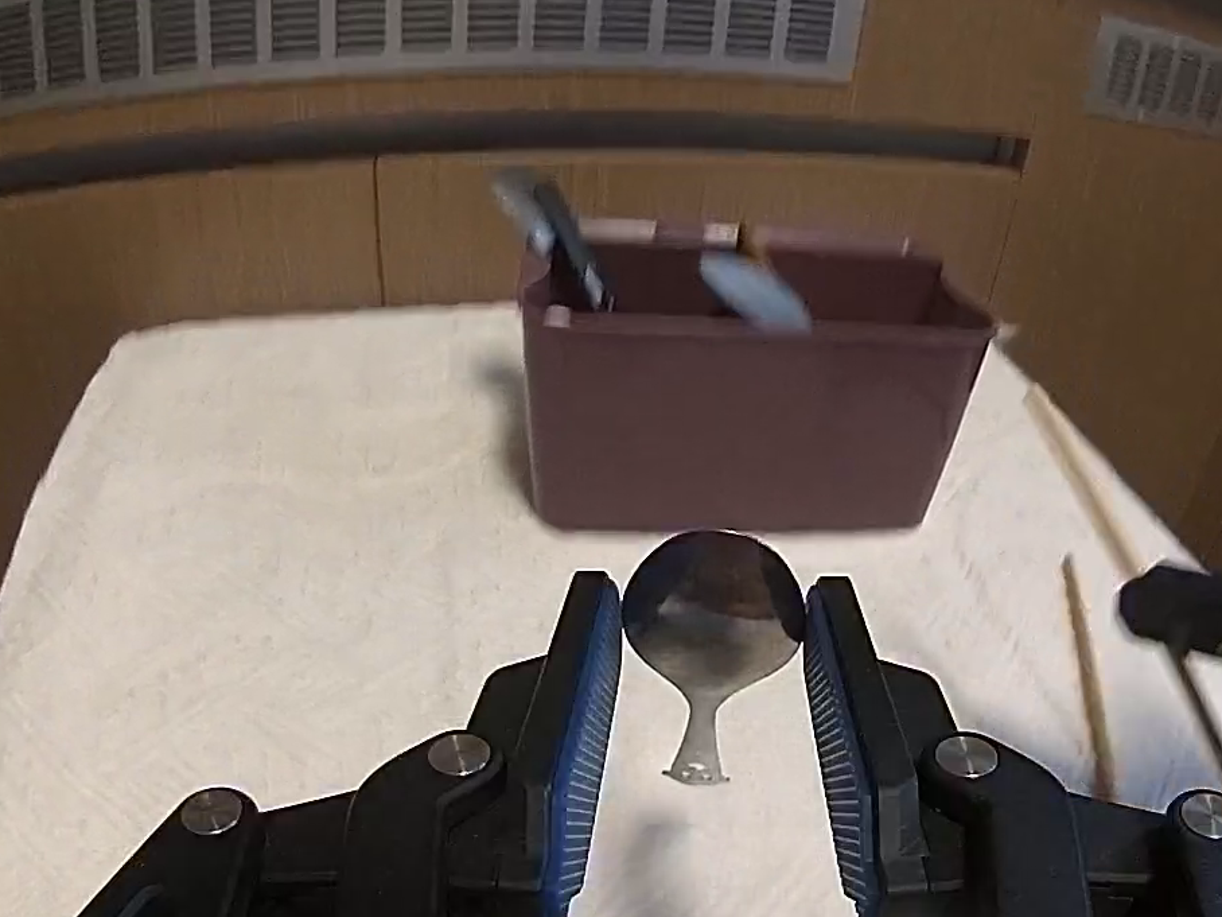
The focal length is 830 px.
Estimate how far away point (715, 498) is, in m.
0.339
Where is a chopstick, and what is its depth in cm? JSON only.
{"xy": [1051, 423], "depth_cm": 45.5}
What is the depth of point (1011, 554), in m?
0.356
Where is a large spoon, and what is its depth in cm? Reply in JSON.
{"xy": [715, 612], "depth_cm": 11.8}
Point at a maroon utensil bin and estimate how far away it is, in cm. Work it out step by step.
Pixel: (662, 411)
Edges: (525, 379), (975, 379)
Size in pixels = 975 − 525 = 450 px
Real size ≈ 17.7 cm
Distance = focal length × real size ÷ size in pixels = 830 × 17.7 ÷ 450 = 32.6 cm
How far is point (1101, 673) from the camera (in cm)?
29.8
